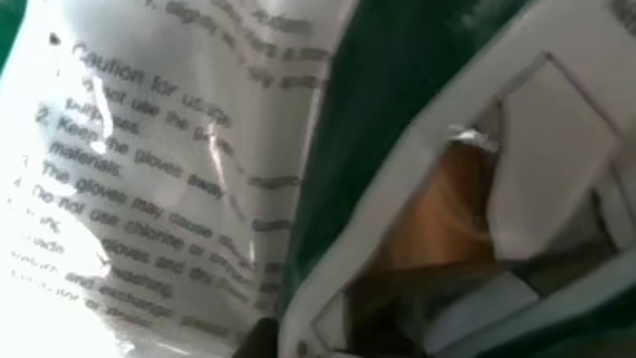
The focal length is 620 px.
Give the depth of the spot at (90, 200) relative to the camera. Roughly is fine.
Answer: 103 millimeters
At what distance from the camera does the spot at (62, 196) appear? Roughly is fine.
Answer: 103 millimeters
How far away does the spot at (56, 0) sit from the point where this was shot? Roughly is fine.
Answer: 96 millimeters
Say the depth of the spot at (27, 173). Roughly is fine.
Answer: 103 millimeters
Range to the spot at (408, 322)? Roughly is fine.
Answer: 98 millimeters
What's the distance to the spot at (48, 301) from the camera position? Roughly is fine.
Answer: 108 millimeters
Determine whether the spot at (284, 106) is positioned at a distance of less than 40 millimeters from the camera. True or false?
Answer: false
